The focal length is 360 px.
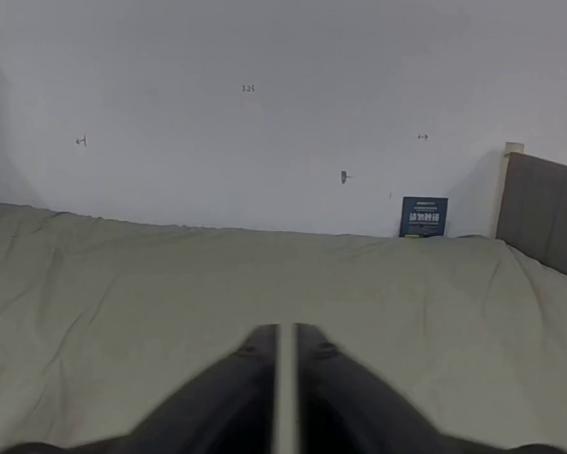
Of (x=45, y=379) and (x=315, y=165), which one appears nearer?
(x=45, y=379)

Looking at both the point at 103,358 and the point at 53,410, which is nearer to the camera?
the point at 53,410

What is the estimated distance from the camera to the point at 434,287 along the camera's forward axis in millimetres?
812

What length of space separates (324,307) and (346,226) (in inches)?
22.37

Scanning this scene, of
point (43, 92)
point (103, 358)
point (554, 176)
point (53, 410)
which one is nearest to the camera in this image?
point (53, 410)

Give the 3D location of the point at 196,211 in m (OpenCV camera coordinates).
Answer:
(-0.310, -0.052, 1.258)

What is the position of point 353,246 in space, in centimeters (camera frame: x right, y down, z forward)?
(21.0, 6.0, 107.2)

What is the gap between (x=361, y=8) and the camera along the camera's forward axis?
102.9cm

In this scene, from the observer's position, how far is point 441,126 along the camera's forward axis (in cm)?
114.8

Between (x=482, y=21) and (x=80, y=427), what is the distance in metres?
1.536

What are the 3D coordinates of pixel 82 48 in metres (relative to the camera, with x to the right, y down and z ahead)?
(-0.759, -0.640, 1.083)

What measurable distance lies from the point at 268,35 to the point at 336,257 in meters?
0.745

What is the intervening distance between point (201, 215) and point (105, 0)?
88.4 cm

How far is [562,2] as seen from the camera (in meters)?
0.943

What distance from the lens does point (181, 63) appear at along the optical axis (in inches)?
43.41

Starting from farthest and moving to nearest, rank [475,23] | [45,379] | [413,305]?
[475,23] → [413,305] → [45,379]

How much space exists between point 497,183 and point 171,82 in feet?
4.090

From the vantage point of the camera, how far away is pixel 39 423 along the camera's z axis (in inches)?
14.62

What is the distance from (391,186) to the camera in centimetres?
121.9

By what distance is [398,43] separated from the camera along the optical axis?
1063mm

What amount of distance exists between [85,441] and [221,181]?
96.3 cm

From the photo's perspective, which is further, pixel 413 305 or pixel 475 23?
pixel 475 23

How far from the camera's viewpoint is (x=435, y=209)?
1241 mm
